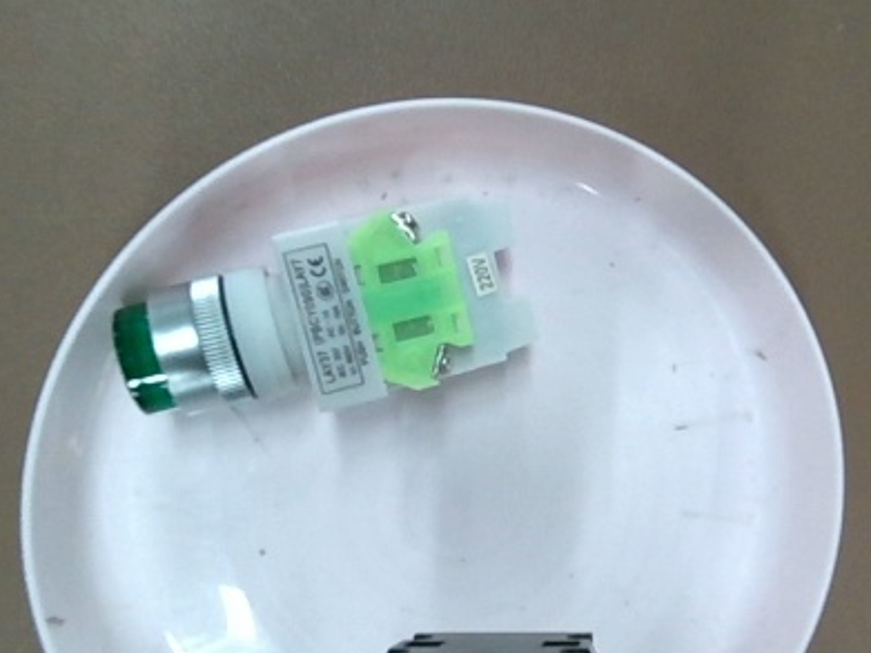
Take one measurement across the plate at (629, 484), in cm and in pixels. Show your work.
Real size ≈ 18.0 cm
Opposite edges: (23, 488), (834, 402)
Size in pixels = √((834 - 23)² + (488 - 402)²) = 816 px
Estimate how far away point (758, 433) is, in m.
0.22
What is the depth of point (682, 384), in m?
0.22
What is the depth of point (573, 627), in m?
0.22
